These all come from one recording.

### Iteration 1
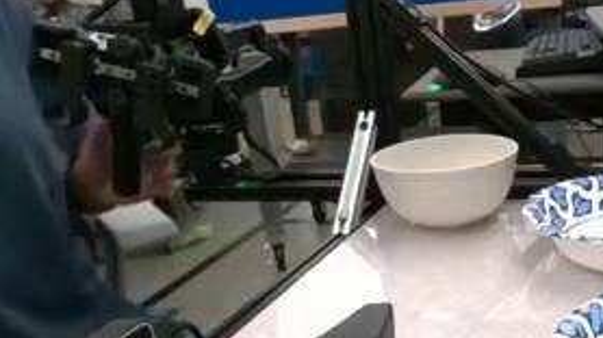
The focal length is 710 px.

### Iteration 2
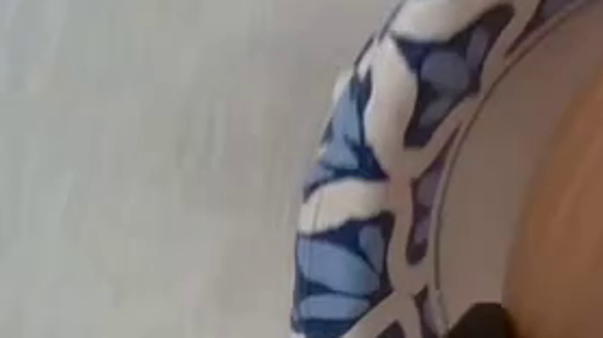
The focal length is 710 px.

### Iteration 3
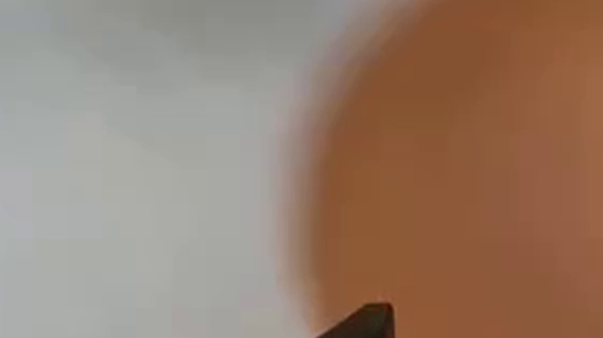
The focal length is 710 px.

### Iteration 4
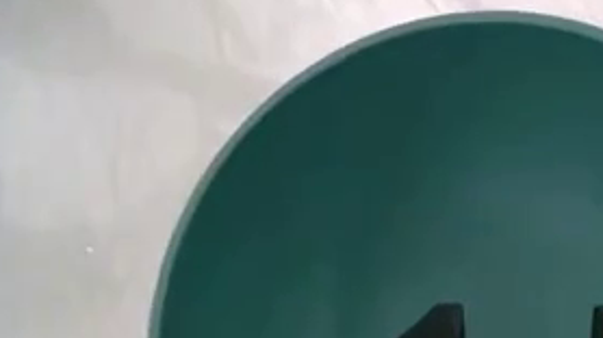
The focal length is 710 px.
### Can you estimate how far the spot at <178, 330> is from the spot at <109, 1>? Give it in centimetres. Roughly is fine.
28

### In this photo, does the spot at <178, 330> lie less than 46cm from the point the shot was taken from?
yes

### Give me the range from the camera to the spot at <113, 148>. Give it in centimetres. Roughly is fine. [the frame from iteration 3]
29

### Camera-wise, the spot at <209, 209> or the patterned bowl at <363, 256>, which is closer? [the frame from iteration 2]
patterned bowl at <363, 256>

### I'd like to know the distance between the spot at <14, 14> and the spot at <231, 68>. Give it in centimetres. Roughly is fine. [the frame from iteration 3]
9

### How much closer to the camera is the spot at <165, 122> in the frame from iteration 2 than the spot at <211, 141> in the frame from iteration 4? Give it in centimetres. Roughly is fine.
18

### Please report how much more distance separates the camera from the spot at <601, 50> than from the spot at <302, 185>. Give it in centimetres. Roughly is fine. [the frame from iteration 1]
20

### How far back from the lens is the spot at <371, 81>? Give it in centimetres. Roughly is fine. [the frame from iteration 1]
88

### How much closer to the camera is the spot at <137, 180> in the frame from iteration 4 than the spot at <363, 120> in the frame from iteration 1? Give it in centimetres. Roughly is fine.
52

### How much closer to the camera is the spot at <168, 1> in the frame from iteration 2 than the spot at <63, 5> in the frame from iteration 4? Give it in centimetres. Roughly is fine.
28

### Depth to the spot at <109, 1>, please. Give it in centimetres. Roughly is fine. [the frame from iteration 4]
42

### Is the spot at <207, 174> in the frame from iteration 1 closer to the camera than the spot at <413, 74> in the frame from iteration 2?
no

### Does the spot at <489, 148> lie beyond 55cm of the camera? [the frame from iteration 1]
yes

